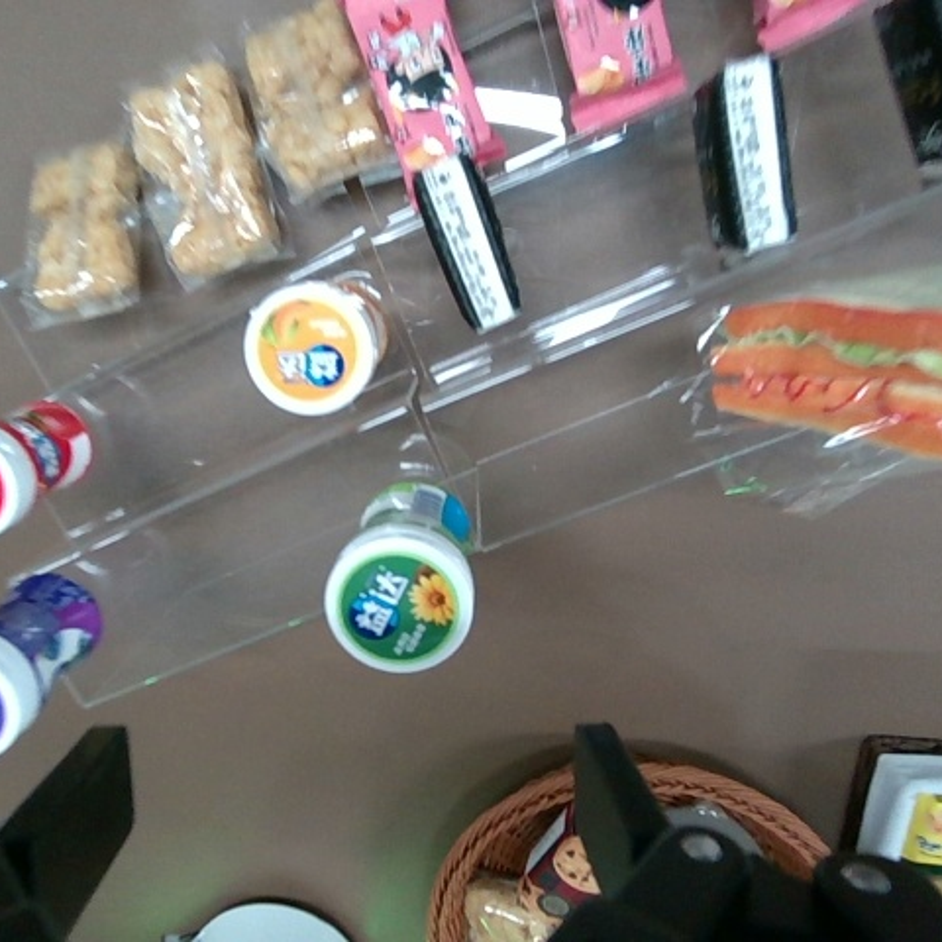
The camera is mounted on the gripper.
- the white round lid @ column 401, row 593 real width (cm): 5.5
